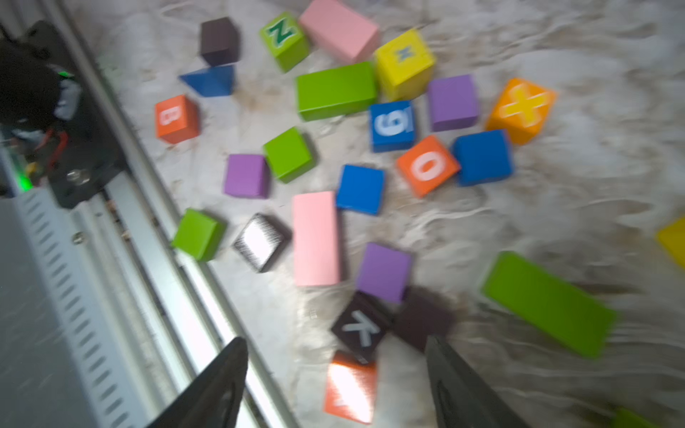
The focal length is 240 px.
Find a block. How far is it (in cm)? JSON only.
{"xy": [543, 299], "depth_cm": 13.6}
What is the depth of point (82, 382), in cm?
19.1
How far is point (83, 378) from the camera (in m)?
0.19
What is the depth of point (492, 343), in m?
0.15
